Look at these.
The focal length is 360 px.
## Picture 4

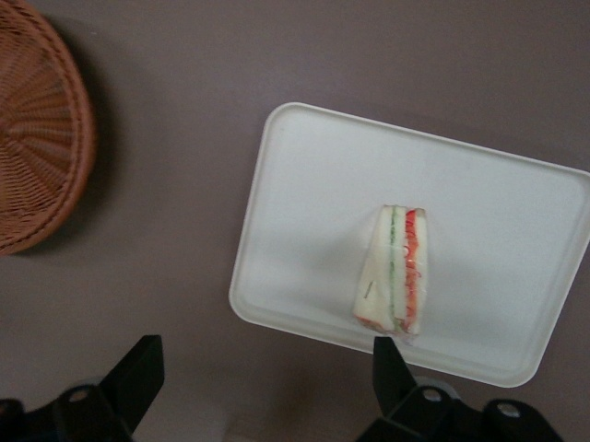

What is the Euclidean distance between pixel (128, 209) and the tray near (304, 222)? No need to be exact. 217 millimeters
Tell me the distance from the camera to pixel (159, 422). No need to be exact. 485 millimeters
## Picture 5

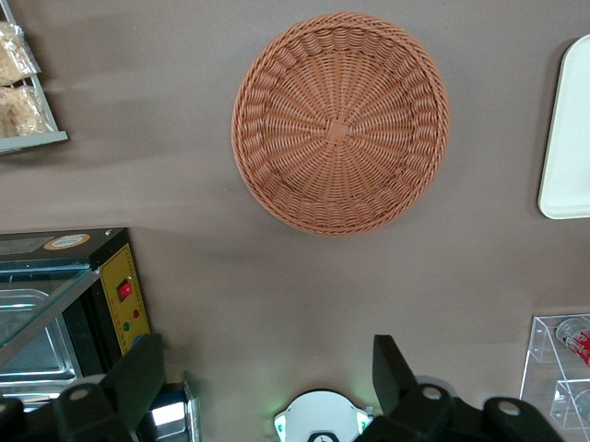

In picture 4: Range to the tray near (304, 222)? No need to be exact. 422 millimeters
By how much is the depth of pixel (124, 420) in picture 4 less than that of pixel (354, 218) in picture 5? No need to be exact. 427 millimeters
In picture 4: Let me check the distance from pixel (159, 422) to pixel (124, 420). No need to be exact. 443 millimeters
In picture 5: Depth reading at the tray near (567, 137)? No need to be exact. 535 millimeters
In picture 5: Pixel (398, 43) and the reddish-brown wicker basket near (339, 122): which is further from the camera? the reddish-brown wicker basket near (339, 122)
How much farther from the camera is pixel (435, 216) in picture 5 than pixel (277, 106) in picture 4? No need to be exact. 178 millimeters
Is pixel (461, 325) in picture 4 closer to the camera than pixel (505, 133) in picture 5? yep
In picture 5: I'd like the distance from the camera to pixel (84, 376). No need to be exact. 538 millimeters
